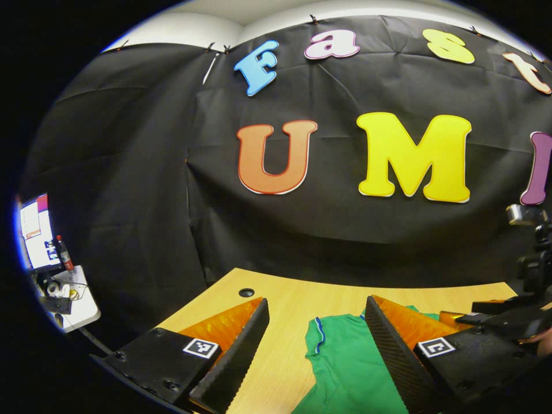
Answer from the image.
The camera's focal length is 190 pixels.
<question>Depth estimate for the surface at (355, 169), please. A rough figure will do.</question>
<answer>Looks like 50 cm.</answer>
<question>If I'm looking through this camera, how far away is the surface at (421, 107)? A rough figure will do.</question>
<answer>34 cm, roughly.</answer>
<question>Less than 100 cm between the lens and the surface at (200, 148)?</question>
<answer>yes</answer>
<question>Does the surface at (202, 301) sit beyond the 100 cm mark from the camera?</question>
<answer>no</answer>
